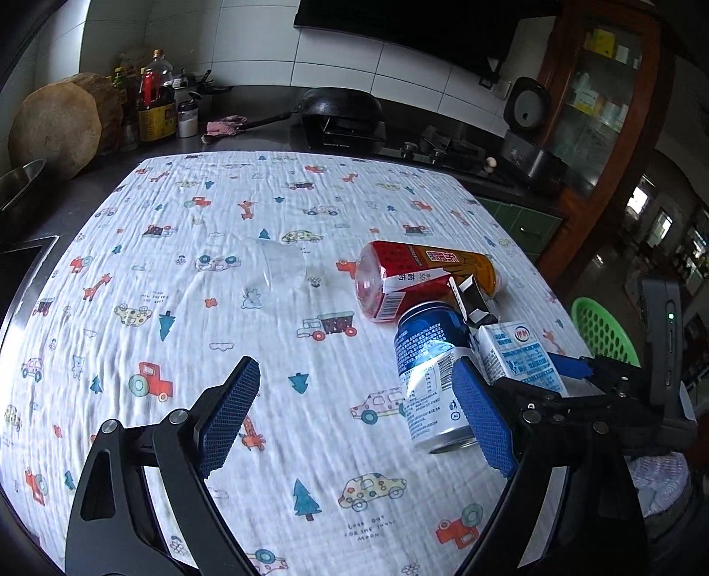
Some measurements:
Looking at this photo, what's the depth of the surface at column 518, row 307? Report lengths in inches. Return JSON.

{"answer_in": 12.9}

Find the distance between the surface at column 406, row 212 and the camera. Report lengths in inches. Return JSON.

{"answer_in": 17.0}

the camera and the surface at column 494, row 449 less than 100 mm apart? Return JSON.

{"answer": true}

